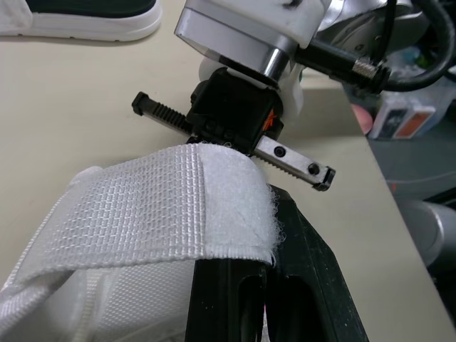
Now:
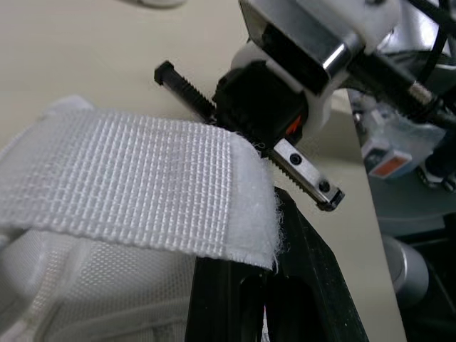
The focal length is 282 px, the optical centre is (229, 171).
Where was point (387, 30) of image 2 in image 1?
[316, 19]
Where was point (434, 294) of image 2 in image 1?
out of view
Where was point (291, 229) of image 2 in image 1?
on the gripper
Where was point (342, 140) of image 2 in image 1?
[337, 117]
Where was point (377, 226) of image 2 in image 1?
[389, 196]
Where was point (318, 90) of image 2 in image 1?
[273, 88]
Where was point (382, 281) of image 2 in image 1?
[404, 250]
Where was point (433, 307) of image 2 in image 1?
out of view
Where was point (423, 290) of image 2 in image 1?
out of view
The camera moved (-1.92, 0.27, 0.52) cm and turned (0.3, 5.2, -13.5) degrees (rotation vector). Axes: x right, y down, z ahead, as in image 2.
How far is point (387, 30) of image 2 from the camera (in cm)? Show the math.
In image 1: (316, 19)
Lens distortion: small
With the camera's turn undone = (316, 19) rotated by (-0.3, -5.2, 13.5) degrees = (320, 46)
Disparity in x = 320 - 387 = -67 px
Pixels from centre = 320 - 229 = 91 px
Depth = (focal length * move right - pixels from centre * move ahead) / disparity = (282 * (-1.92) - 91 * 0.52) / (-67) = (-541.44 - 47.32) / (-67) = -588.76 / (-67) = 8.8 cm
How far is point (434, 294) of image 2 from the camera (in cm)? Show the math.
In image 1: out of view, so can't triangulate
Estimated depth ≈ 31.3 cm
